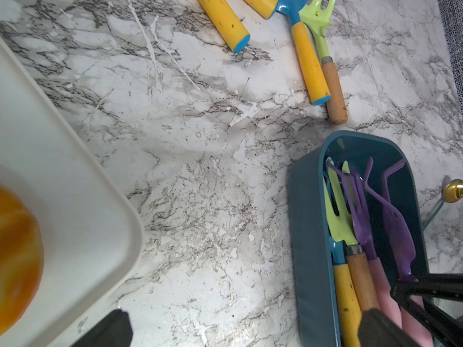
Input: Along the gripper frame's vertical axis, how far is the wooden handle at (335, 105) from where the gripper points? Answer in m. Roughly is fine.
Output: Up by 0.03 m.
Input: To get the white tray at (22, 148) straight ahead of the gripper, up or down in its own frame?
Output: Up.
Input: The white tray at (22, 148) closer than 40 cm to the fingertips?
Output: Yep.
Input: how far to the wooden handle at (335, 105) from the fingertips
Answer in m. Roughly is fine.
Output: 0.30 m.
